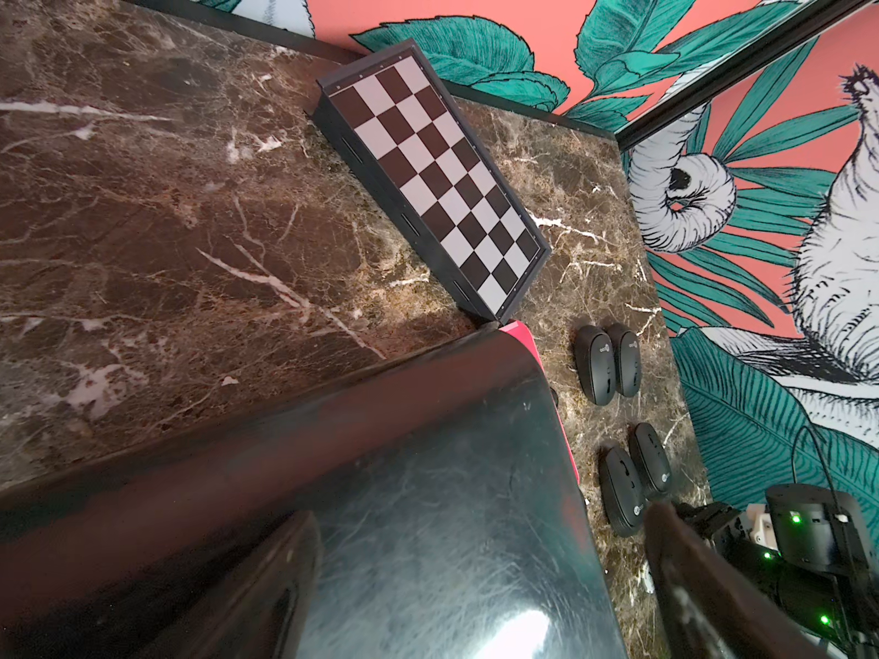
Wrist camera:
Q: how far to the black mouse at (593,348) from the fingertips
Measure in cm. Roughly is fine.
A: 38 centimetres.
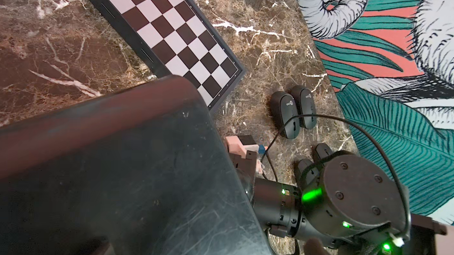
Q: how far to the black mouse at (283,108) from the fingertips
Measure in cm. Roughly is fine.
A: 37 centimetres.
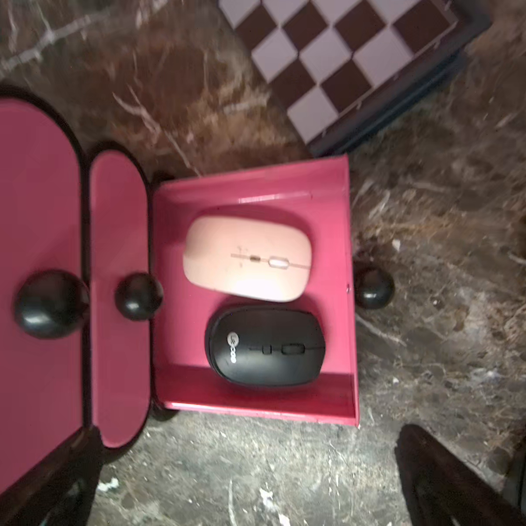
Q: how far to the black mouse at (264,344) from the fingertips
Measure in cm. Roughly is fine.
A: 13 centimetres.
